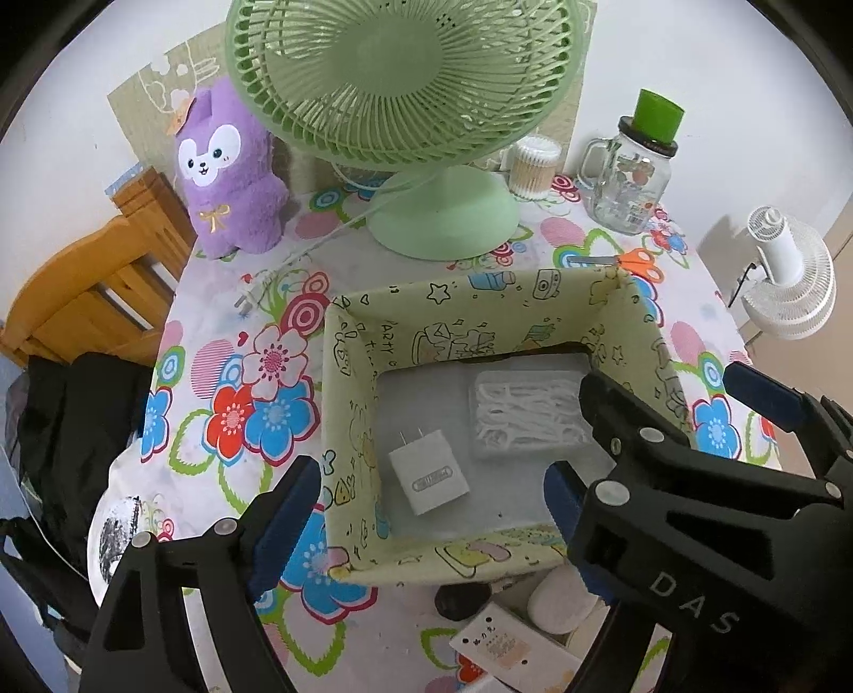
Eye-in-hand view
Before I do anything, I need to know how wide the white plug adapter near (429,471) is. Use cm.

3.9

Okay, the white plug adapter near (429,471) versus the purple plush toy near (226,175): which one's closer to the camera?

white plug adapter

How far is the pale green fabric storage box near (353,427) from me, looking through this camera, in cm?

17.1

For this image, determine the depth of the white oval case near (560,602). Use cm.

17.3

